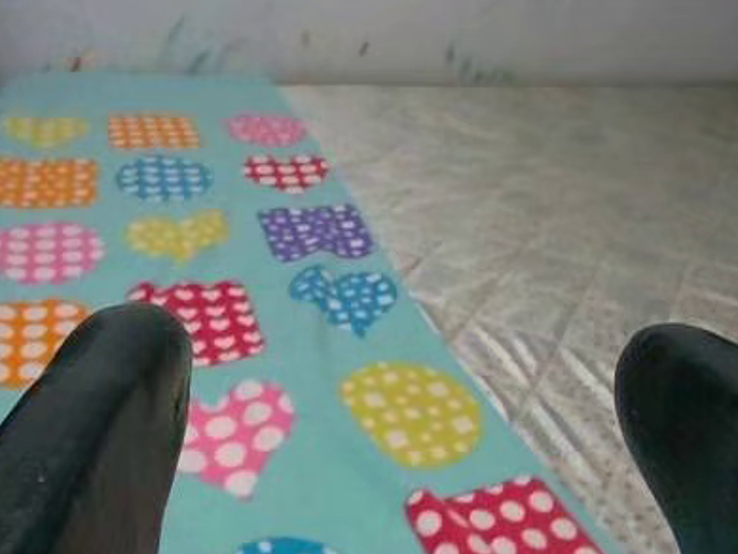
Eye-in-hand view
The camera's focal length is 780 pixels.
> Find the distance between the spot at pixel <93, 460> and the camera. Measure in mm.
68mm
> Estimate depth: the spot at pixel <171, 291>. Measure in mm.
813mm
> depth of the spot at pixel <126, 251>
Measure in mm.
870mm
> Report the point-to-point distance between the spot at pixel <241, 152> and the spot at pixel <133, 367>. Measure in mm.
1096mm
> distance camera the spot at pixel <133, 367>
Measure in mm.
83mm
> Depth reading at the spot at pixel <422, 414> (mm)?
690mm
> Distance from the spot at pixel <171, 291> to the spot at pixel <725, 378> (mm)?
770mm
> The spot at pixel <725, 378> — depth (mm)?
85mm
